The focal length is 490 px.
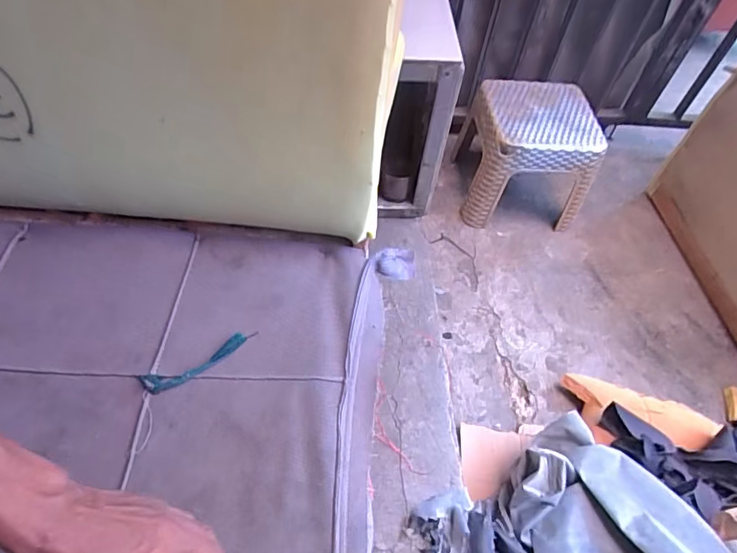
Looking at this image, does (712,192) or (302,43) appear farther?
(712,192)

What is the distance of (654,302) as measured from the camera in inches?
48.22

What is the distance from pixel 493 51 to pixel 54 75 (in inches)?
41.01

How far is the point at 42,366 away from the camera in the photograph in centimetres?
58.1

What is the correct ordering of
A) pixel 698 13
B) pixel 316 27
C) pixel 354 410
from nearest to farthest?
1. pixel 316 27
2. pixel 354 410
3. pixel 698 13

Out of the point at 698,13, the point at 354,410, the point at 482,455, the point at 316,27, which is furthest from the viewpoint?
the point at 698,13

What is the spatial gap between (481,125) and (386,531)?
921 mm

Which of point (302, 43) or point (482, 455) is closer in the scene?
point (302, 43)

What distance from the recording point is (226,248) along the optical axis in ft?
2.274

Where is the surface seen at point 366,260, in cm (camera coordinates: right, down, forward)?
(-0.3, -2.3, 70.2)

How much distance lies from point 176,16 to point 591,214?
1.166 metres

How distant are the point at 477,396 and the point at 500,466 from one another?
0.159 metres

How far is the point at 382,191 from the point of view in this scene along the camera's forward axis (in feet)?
3.617

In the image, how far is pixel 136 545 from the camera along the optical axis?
331 millimetres

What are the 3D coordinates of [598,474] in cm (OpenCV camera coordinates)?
(37.5, 32.5, 81.2)

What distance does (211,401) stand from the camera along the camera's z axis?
577mm

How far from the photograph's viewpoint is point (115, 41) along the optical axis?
521mm

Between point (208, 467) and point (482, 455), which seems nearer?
point (208, 467)

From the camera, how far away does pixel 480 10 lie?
3.966 feet

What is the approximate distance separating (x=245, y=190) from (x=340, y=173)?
129 millimetres

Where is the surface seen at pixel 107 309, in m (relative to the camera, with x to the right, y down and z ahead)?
(-0.339, 0.043, 0.628)

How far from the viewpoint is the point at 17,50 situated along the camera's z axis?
0.521 m

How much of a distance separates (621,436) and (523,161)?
0.614m
